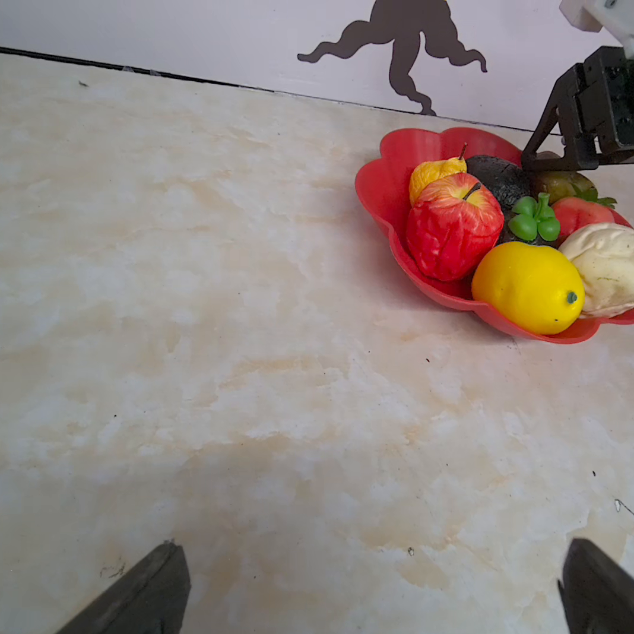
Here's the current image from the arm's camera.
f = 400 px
The red scalloped fruit bowl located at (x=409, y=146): how far in front of the fingers, along the direction the hand points?

34.8cm

The lemon located at (x=528, y=280): how far in front of the fingers, along the direction the hand points?

18.6cm

How much should the hand move in the plane perpendicular to the gripper's axis to point right at the lemon located at (x=528, y=280)?

10.4cm to the right; 0.4cm up

How far is the red scalloped fruit bowl displaced sideways from the gripper fingers?

3.8cm to the right

In the wrist camera's image, what's the vertical gap between the red scalloped fruit bowl and the gripper's pointing direction?

7.2cm up

